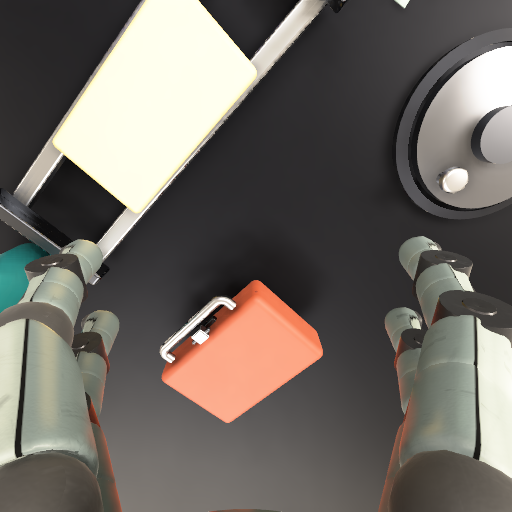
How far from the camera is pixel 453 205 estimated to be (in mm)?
295

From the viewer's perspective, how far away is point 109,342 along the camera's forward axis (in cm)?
12.7

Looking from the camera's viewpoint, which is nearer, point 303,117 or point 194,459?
point 303,117

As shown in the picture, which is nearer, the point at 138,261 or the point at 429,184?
the point at 429,184

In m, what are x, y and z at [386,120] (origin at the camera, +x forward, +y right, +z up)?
(0.280, 0.128, 0.133)

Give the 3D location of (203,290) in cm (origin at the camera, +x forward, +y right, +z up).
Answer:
(35.5, -6.5, -4.3)

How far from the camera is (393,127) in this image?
0.928ft

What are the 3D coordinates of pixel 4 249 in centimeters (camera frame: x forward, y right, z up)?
(33.2, -29.2, 0.8)

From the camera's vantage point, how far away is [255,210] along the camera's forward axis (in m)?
0.315

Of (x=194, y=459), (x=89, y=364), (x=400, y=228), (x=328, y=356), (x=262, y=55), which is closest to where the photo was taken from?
(x=89, y=364)

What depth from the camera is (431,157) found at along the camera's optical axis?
0.274 m

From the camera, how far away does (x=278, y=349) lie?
1.007 ft

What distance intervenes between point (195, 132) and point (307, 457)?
0.528 meters

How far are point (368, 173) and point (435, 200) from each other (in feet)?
0.256

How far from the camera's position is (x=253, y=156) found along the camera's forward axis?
0.961 feet

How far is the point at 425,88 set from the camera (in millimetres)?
260

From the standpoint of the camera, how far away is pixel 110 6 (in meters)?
0.244

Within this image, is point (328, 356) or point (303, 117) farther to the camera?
point (328, 356)

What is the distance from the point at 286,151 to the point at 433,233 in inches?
7.63

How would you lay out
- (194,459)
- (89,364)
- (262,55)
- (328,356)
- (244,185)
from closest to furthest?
(89,364) < (262,55) < (244,185) < (328,356) < (194,459)

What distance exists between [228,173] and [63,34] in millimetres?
184

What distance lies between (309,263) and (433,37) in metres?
0.241

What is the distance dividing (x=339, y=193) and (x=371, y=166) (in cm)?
4.1
